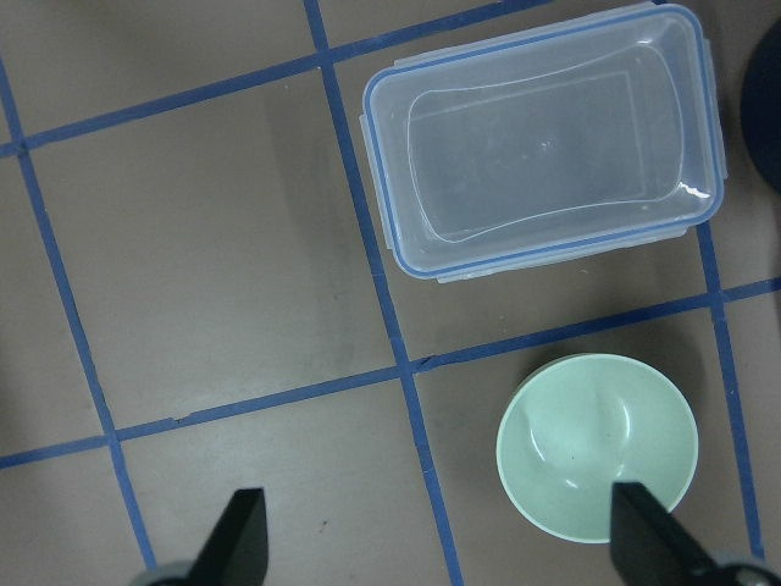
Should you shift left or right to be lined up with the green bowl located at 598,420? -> right
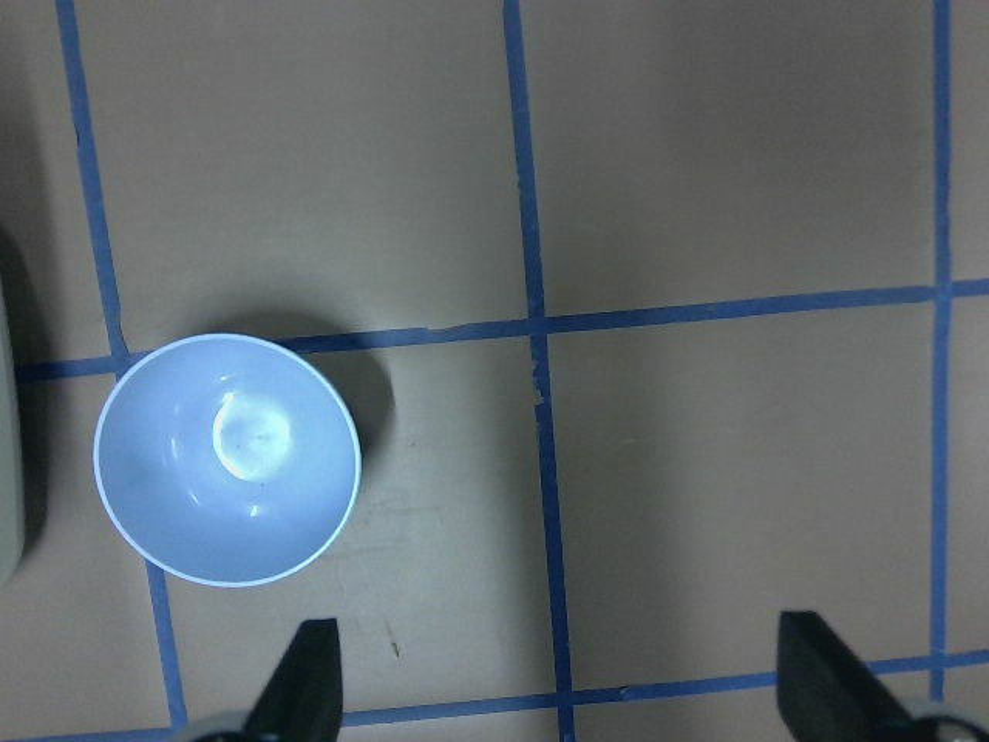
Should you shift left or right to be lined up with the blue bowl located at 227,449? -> left
